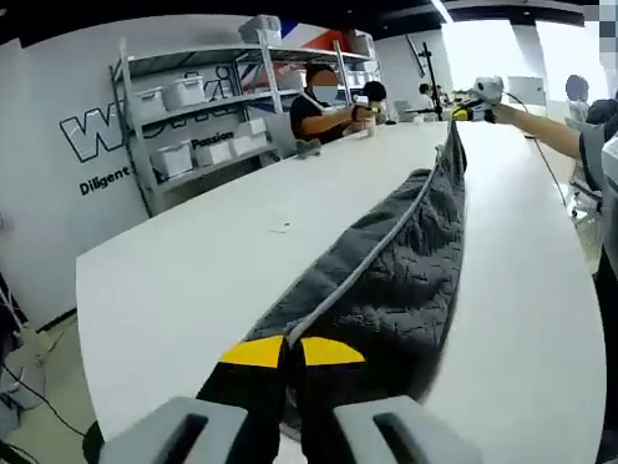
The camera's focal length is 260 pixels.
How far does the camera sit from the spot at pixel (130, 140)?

1.97 metres.

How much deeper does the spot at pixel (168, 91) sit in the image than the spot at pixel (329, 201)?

1.11 metres.

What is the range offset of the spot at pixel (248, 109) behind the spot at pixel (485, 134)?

1.86 metres.

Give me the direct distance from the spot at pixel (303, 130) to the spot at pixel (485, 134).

1.14 metres.

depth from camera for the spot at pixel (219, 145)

2.27 metres.

